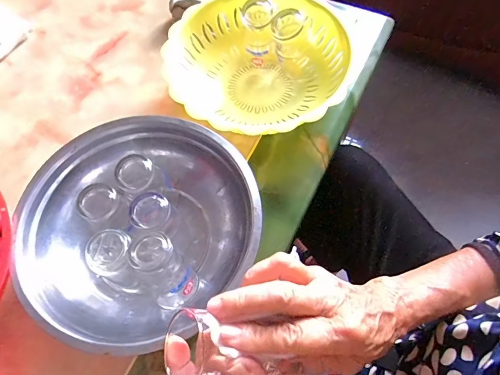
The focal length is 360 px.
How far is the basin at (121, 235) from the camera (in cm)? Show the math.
Opposite edges: (13, 235), (261, 235)
Real span ≈ 28.4 cm
Span in pixels = 261 − 13 = 248 px
Depth = focal length × real span / span in pixels = 360 × 28.4 / 248 = 41.2 cm
